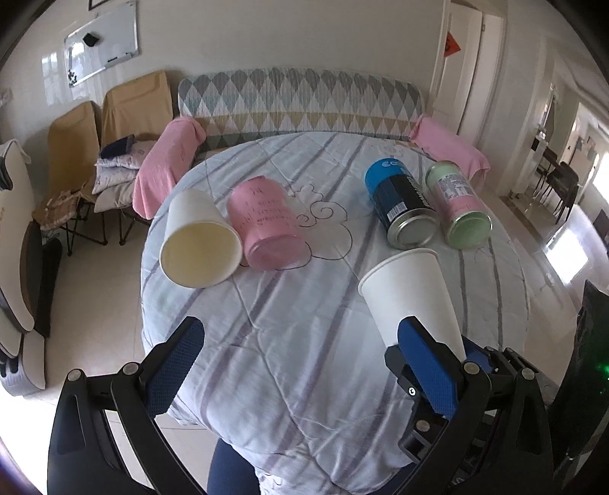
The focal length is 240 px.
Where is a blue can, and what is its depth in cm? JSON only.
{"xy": [404, 206], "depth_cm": 21.6}
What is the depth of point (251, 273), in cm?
21.6
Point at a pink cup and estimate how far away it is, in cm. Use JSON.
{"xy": [267, 225], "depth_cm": 18.9}
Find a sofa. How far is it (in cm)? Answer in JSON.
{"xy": [297, 99], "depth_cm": 109.6}
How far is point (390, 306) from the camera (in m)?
0.15
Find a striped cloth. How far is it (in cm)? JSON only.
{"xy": [305, 305], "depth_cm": 19.7}
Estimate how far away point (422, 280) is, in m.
0.14
